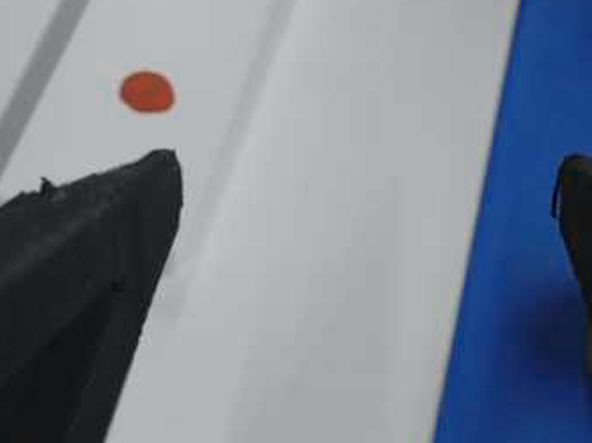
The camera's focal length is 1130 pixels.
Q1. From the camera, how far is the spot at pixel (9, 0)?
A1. 37.6 cm

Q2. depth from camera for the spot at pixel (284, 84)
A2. 37.6 cm

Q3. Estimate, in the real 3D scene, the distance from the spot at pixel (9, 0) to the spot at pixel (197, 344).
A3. 13.5 cm

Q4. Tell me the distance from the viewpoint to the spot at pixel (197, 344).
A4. 33.1 cm

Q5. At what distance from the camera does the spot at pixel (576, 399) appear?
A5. 34.2 cm

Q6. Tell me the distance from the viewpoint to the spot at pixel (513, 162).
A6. 38.0 cm

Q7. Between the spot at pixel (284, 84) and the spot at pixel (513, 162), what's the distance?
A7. 8.2 cm

